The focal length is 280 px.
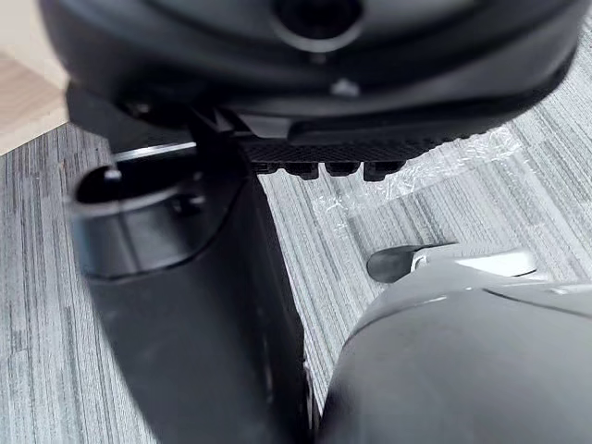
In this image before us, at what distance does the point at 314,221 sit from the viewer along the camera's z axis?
58.8 cm

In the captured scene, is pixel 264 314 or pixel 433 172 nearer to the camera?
pixel 264 314

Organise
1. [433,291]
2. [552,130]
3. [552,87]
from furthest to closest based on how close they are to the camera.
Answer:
[552,130], [433,291], [552,87]

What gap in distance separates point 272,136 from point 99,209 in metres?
0.036

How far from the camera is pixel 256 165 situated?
0.312 ft

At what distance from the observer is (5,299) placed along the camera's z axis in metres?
0.678

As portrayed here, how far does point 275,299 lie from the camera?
0.214 feet

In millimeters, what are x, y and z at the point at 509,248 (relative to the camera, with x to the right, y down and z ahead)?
(376, 40, 507)

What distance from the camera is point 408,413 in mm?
93

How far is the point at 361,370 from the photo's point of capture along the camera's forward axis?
0.121 meters

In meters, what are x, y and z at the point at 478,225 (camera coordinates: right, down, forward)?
(0.332, -0.002, 0.525)

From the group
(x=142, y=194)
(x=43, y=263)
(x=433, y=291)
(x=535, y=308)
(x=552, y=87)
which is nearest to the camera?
(x=142, y=194)

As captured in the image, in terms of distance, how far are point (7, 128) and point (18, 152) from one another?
111 millimetres

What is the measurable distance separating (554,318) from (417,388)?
0.050 meters

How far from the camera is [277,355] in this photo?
0.204ft

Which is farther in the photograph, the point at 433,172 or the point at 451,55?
the point at 433,172

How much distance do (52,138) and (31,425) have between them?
2.333 ft

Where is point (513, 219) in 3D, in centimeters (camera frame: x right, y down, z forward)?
(39.2, -1.2, 51.6)

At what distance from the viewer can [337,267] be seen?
1.838 feet

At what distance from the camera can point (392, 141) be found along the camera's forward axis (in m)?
0.072

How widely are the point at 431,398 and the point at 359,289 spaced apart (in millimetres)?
456

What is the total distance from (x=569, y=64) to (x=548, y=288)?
0.079 meters
